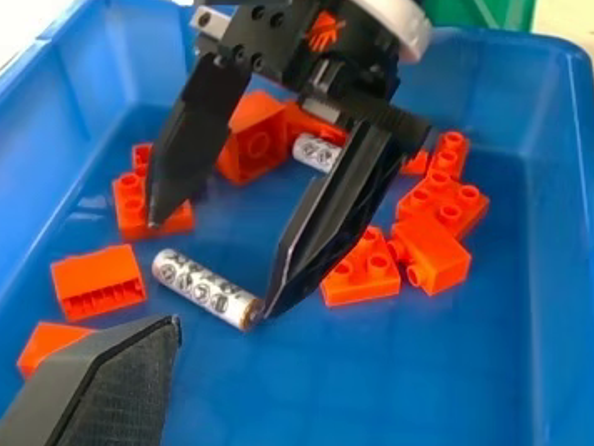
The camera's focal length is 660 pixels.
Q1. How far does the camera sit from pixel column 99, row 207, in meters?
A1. 0.290

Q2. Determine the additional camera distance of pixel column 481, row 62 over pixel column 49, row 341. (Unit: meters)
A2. 0.071

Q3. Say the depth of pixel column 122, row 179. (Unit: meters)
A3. 0.291

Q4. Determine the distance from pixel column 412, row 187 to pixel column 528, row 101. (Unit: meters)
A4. 0.068

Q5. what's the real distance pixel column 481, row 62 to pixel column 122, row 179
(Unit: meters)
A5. 0.166

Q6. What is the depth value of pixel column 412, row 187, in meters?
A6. 0.295

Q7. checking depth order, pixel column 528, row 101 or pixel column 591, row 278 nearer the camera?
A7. pixel column 591, row 278

